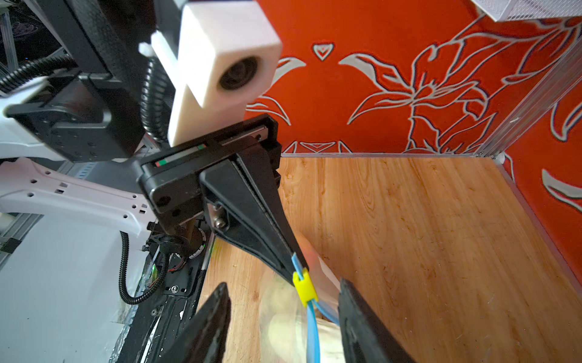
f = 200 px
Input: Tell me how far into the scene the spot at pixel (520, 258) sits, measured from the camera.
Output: It's roughly 41.0 cm from the lens.
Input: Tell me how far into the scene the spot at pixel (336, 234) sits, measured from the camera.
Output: It's roughly 46.8 cm from the lens.
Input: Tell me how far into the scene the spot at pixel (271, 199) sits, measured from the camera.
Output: It's roughly 12.4 cm from the lens.
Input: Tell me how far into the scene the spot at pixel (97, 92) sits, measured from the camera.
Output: It's roughly 15.7 cm from the lens.
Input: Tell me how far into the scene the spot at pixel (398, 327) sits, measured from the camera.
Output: It's roughly 36.3 cm from the lens.
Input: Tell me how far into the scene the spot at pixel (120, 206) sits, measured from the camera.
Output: It's roughly 33.9 cm from the lens.
